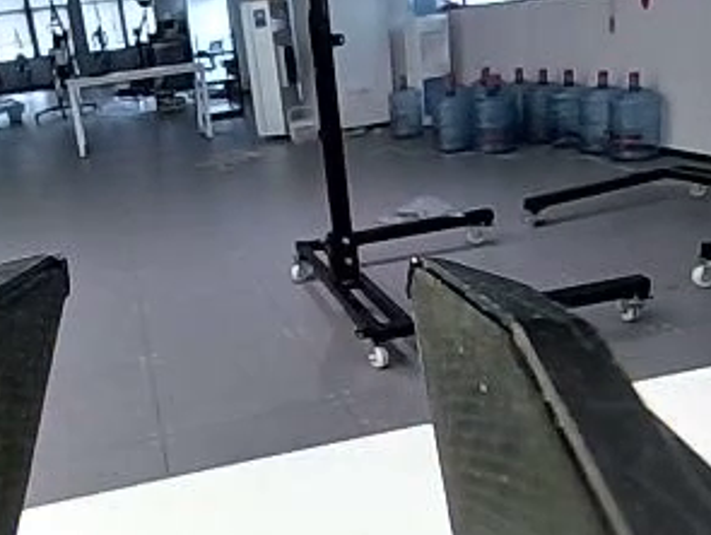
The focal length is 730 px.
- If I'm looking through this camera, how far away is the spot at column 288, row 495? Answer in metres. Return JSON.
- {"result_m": 0.447}
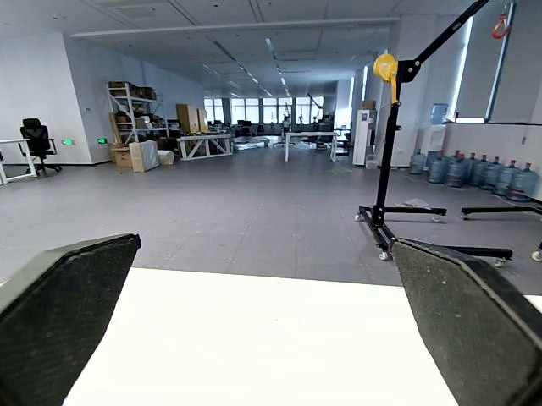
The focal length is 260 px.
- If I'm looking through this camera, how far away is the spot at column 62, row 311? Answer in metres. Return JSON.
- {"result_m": 0.065}
